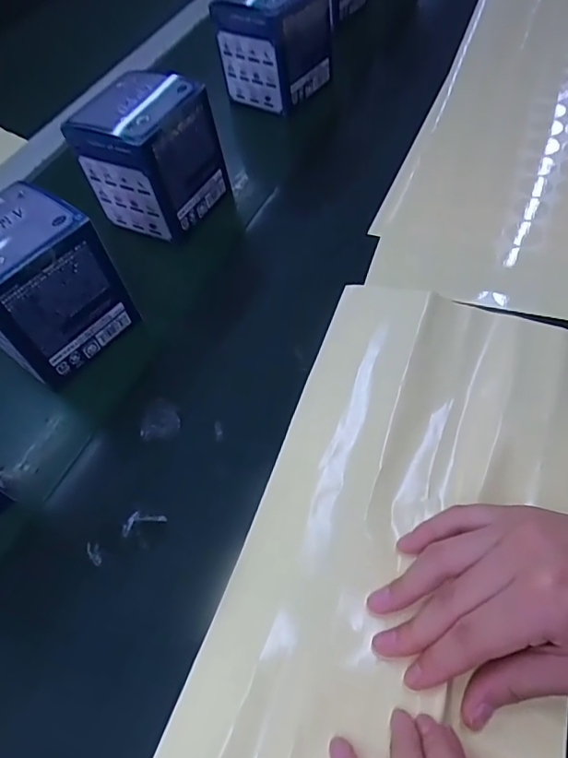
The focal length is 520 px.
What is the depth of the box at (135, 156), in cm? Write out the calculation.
Edge pixels: (118, 79), (195, 226)
Real span ≈ 13.4 cm
Apparent span = sqrt((195 - 118)^2 + (226 - 79)^2) = 166 px
Depth = focal length * real span / apparent span = 520 * 13.4 / 166 = 42.0 cm
